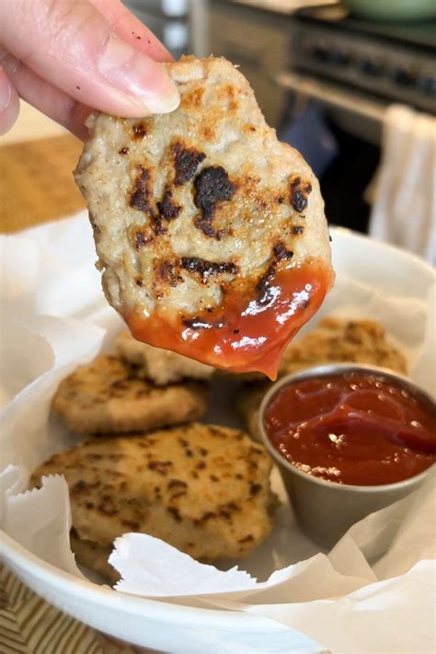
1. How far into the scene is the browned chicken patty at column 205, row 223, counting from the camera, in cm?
~19.7 cm
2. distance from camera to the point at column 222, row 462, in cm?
~24.4 cm
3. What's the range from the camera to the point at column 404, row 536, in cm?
~21.7 cm
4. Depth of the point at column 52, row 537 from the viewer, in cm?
~21.3 cm
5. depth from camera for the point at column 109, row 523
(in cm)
~22.3 cm
